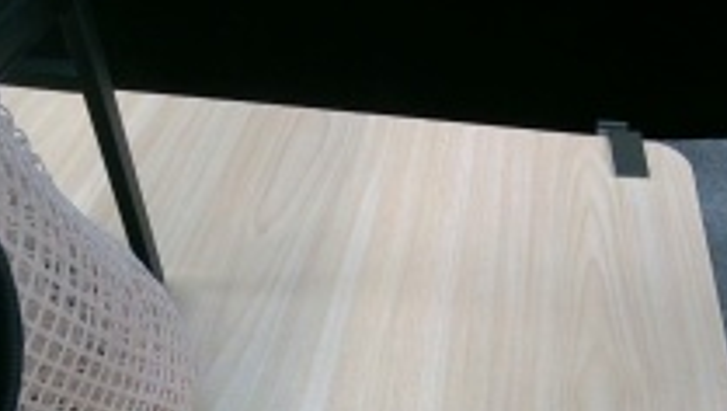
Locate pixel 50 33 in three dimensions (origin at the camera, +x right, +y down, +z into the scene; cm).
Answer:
(-13.3, -7.3, 31.5)

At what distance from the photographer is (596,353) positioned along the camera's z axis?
38.9cm

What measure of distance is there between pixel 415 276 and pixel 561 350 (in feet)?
0.285

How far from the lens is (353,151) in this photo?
507 mm

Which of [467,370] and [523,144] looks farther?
[523,144]

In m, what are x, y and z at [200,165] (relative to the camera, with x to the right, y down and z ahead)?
(-0.108, -0.026, 0.492)

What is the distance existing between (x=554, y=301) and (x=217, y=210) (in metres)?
0.205

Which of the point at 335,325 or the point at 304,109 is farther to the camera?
the point at 304,109

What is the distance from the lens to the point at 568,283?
0.424m

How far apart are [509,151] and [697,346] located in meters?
0.173

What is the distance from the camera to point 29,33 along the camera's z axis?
29.3 cm

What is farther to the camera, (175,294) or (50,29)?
(175,294)

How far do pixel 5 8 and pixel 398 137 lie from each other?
287mm

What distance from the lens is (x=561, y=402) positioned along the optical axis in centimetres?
36.8

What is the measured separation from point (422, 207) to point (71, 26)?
0.236 metres

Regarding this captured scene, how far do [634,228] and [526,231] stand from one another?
64 mm

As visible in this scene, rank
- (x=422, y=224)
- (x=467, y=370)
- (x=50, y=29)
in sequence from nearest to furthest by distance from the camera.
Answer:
1. (x=50, y=29)
2. (x=467, y=370)
3. (x=422, y=224)

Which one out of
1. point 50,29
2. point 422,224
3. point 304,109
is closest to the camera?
point 50,29

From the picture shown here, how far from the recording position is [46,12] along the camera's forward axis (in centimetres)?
30.1

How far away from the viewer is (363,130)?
1.711 feet

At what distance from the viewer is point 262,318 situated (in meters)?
0.402

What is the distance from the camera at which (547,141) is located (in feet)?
1.692

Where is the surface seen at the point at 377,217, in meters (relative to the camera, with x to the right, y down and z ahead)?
(0.008, 0.008, 0.461)
